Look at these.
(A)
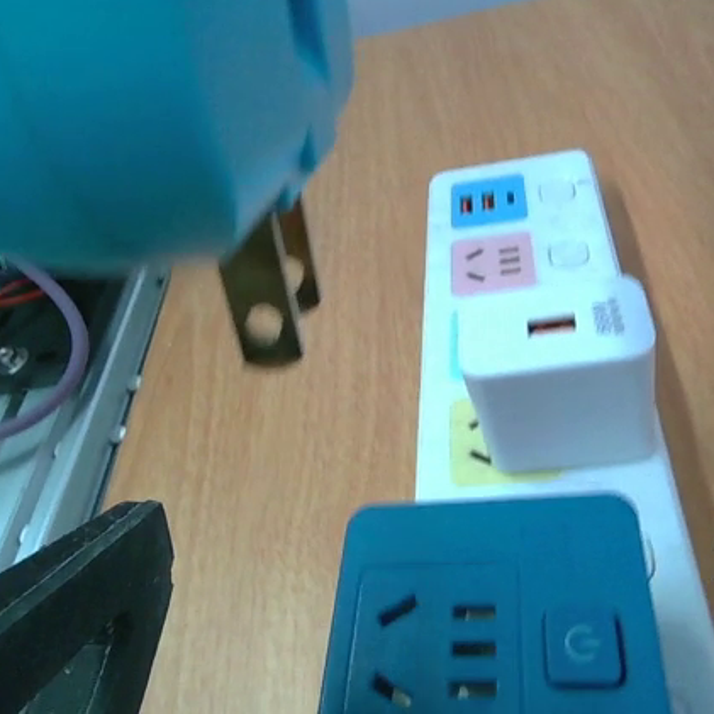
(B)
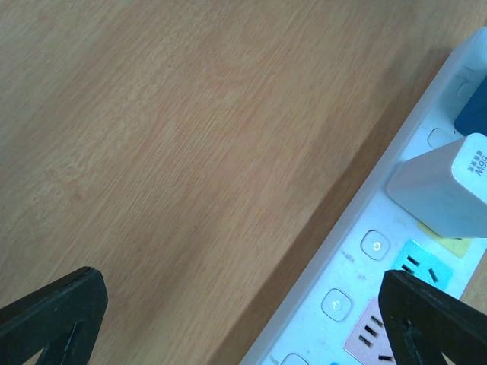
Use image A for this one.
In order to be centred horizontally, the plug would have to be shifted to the left.
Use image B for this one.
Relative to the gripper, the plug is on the right.
